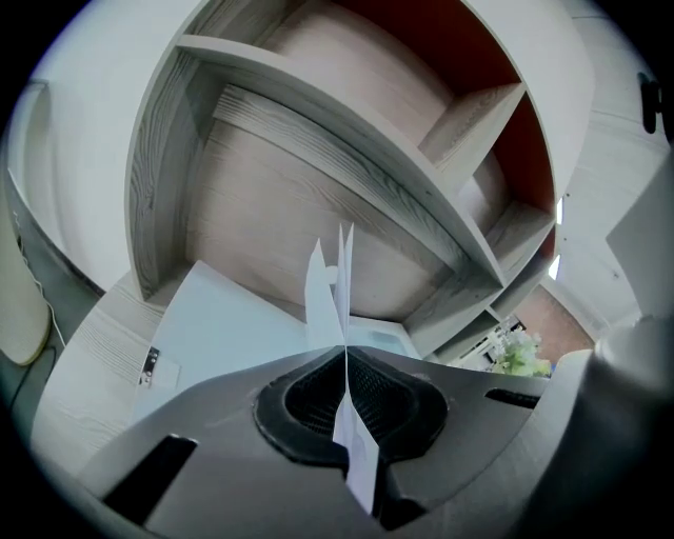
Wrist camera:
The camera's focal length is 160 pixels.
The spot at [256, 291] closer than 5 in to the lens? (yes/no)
no
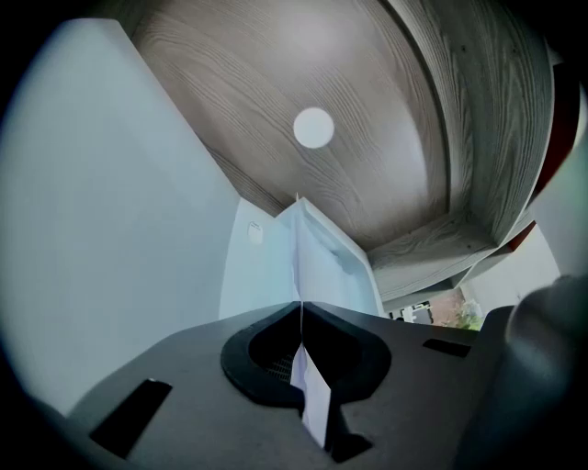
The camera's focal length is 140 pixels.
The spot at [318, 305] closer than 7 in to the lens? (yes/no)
yes
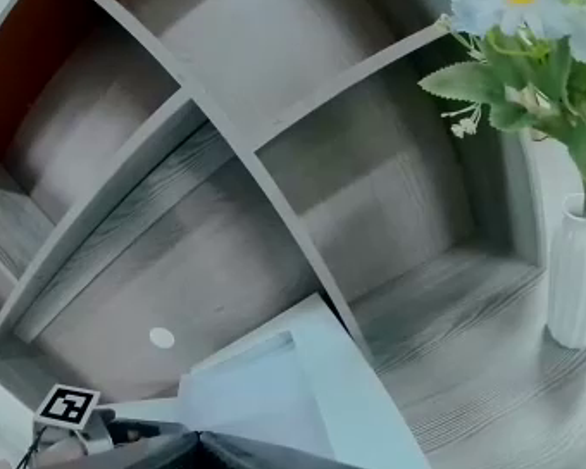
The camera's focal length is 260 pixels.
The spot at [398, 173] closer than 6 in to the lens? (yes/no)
no
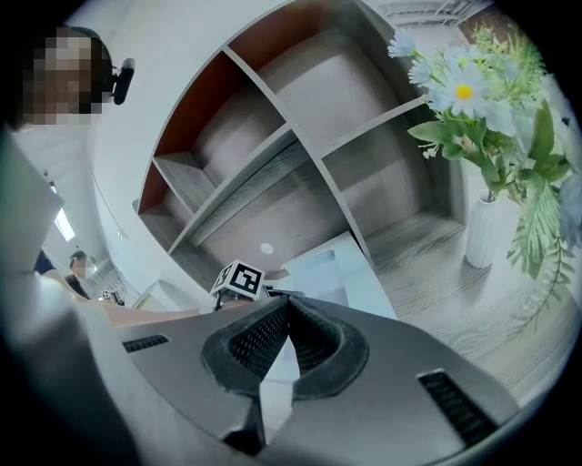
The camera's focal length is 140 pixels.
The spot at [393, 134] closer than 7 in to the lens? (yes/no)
no
